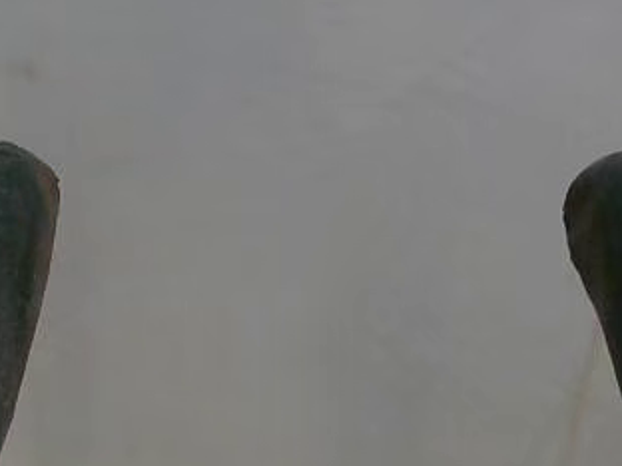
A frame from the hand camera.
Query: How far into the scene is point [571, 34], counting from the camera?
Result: 51.5 cm
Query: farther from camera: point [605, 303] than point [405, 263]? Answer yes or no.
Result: no
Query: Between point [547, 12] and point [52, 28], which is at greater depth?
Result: point [52, 28]
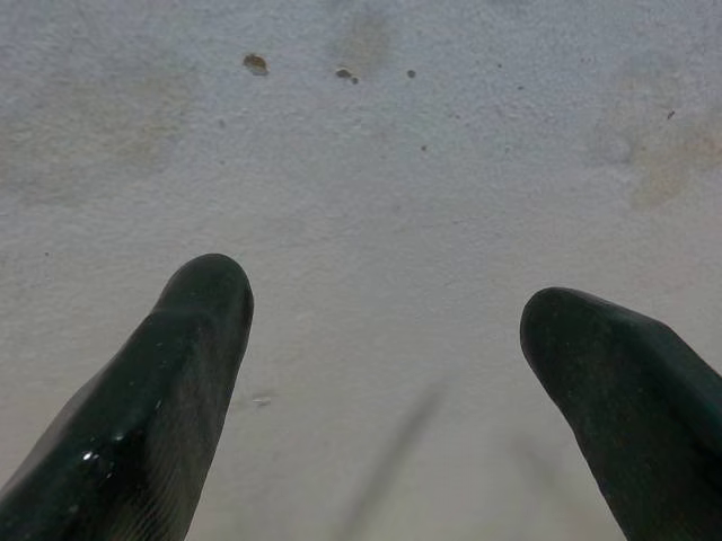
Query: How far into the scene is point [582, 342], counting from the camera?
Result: 8.2 cm
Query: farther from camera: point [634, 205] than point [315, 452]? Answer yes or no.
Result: no
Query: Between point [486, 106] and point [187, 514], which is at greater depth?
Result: point [486, 106]
